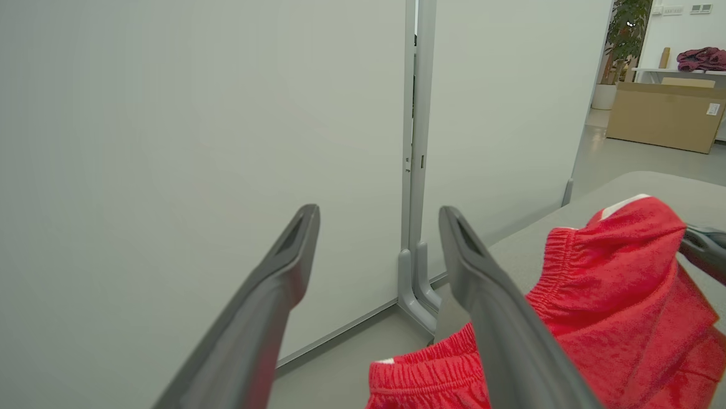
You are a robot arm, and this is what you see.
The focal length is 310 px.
### Can you tell me which is farther away, the surface at column 304, row 19 or the surface at column 529, row 198?
the surface at column 529, row 198

### Give me the direct distance from the surface at column 106, row 68 to the surface at column 506, row 222.
1143 mm

### I'd like the distance from the camera to the surface at column 461, row 171.
878 mm

### I need the actual distance from the surface at column 529, row 198 to the surface at column 461, row 171, not the on-screen one.
433 mm

### I'm wondering how far the surface at column 108, row 343 is from the surface at column 304, row 19.
643 mm

### Tell me how far into the scene the surface at column 506, row 222 sits, measured from the camera.
1100 mm

### Camera distance of the surface at column 106, row 68?
394 mm

### The surface at column 108, row 343 or the surface at column 599, row 167: which one is nearer the camera?
the surface at column 108, row 343

